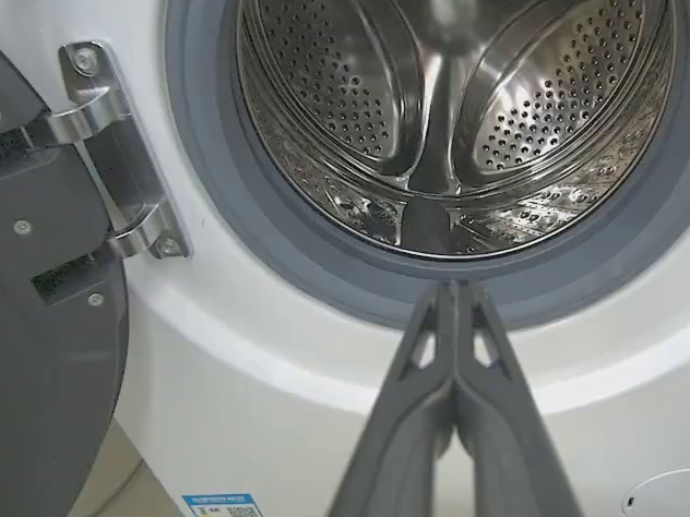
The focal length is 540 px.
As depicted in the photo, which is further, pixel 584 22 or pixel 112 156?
pixel 584 22

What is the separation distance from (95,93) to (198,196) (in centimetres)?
8.1

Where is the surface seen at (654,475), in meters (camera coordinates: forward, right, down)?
(0.444, 0.285, 0.205)

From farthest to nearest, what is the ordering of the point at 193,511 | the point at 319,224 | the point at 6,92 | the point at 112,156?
the point at 193,511, the point at 319,224, the point at 112,156, the point at 6,92

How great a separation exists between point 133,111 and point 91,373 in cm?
16.1

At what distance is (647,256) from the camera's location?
33.4cm

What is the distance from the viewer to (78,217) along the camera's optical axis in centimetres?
32.7

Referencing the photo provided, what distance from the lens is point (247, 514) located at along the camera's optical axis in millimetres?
563

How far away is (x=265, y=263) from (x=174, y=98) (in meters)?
0.121

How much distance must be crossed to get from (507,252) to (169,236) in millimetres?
264

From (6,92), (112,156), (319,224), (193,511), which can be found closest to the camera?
(6,92)

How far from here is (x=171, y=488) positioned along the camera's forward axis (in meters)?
0.553

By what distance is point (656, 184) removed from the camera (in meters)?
0.331

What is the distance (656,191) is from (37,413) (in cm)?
41.3

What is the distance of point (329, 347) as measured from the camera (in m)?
0.438

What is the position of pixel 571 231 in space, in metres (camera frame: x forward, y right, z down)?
(0.411, 0.184, -0.022)

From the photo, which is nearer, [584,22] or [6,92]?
[6,92]

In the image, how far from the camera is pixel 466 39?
0.644 meters

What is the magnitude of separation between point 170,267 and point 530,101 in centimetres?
49.4

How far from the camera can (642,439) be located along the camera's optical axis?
415 millimetres

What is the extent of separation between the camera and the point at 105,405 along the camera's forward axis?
37.7 cm

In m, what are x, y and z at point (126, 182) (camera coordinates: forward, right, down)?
(0.371, -0.135, -0.047)
